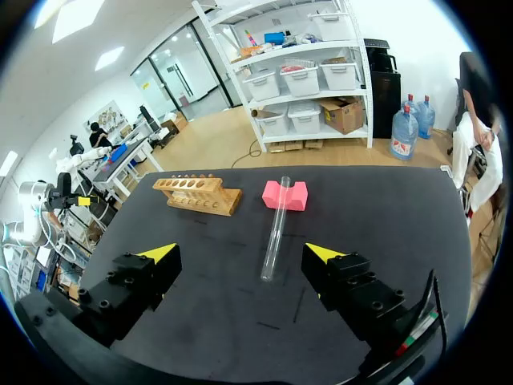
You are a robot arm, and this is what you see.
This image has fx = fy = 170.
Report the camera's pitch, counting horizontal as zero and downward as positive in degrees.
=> 45
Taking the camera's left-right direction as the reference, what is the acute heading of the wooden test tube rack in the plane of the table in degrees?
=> 19
